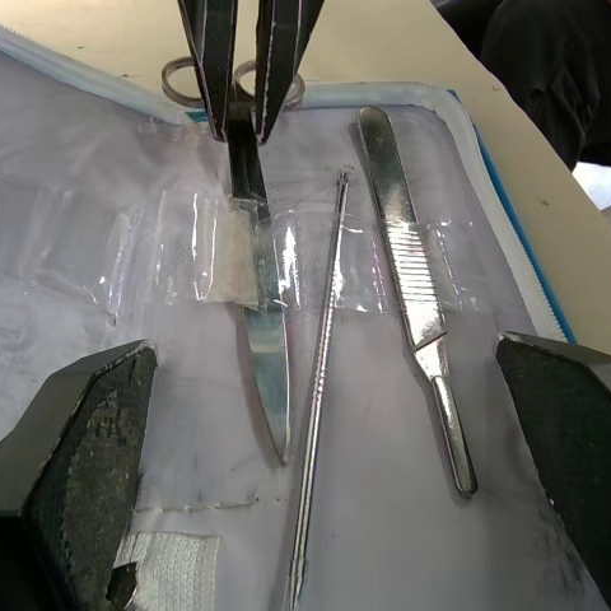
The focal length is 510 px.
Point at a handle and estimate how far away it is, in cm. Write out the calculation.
Pixel: (452, 429)
Endpoints: (441, 376), (469, 496)
Size in the image = sqrt((469 - 441)^2 + (496 - 376)^2) = 123 px
True size ≈ 2.3 cm
Depth = focal length * true size / size in the image = 510 * 2.3 / 123 = 9.5 cm
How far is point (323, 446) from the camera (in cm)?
9.0
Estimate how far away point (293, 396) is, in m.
0.097
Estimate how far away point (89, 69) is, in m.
0.169
